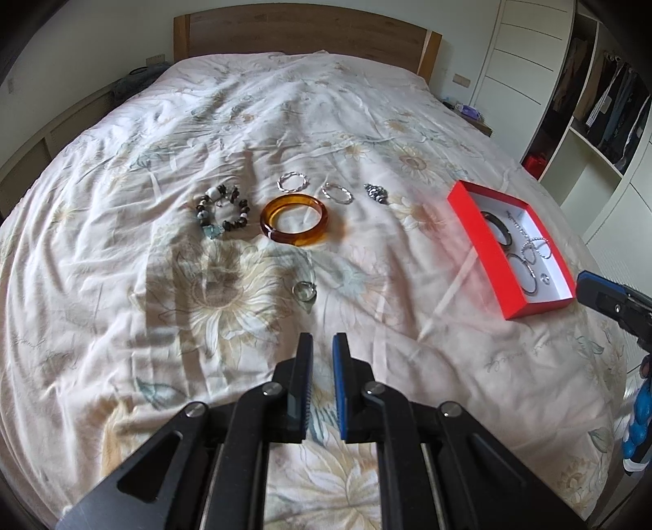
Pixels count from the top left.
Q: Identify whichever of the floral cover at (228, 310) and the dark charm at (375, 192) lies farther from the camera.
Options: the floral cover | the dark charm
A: the dark charm
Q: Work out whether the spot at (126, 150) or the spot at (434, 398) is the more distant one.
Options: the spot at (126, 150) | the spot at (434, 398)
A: the spot at (126, 150)
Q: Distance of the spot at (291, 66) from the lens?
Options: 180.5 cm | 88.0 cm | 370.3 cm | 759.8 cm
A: 88.0 cm
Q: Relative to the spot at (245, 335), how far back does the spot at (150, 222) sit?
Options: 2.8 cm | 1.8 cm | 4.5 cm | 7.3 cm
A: 4.5 cm
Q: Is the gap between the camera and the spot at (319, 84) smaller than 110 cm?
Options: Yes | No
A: Yes
